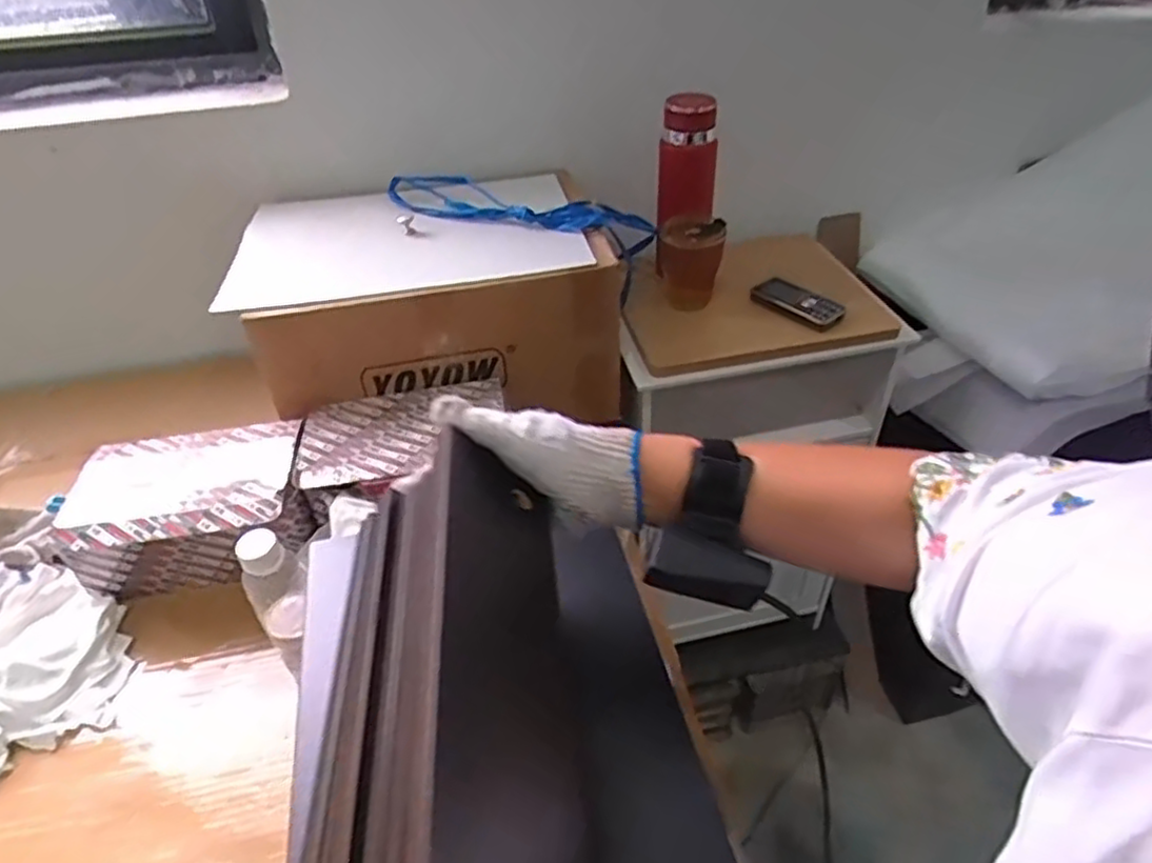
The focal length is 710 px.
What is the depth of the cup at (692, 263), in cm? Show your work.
Edges: (691, 217), (691, 310)
Actual size ≈ 13.1 cm
Size in the image = 310 - 217 = 93 px
Distance = focal length * actual size / size in the image = 710 * 13.1 / 93 = 100.0 cm
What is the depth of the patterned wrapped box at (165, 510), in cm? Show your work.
Edges: (49, 550), (313, 512)
Actual size ≈ 29.8 cm
Size in the image = sqrt((313 - 49)^2 + (550 - 512)^2) = 267 px
Distance = focal length * actual size / size in the image = 710 * 29.8 / 267 = 79.2 cm
